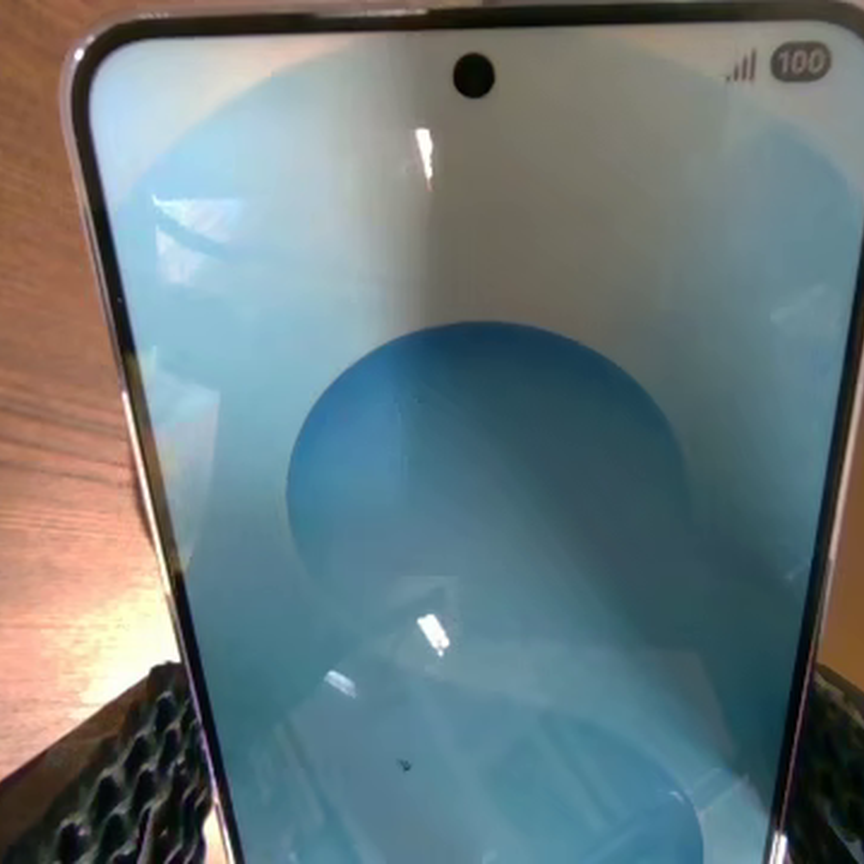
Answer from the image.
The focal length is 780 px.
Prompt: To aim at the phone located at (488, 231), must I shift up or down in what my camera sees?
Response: up

